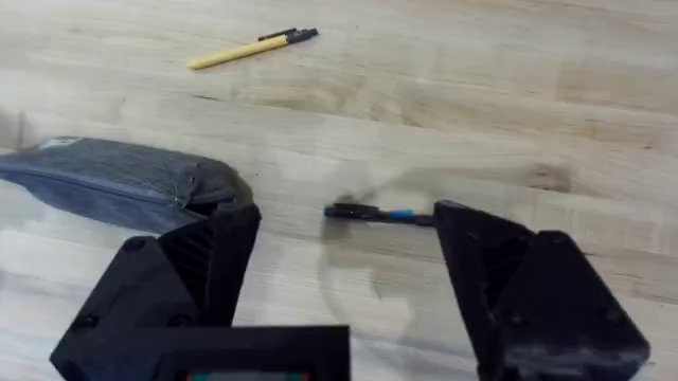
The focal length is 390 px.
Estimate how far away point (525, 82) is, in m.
0.392
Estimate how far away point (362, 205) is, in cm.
40.0
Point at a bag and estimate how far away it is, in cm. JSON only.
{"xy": [117, 181], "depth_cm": 33.3}
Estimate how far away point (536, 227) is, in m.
0.383
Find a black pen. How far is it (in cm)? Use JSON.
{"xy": [377, 213], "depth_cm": 39.5}
